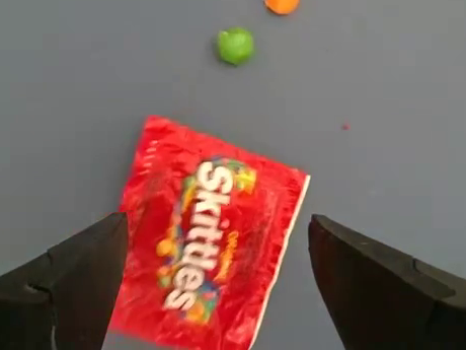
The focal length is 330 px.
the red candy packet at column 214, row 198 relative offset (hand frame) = 0.1 in to the left; 0.0 in up; 0.7 in forward.
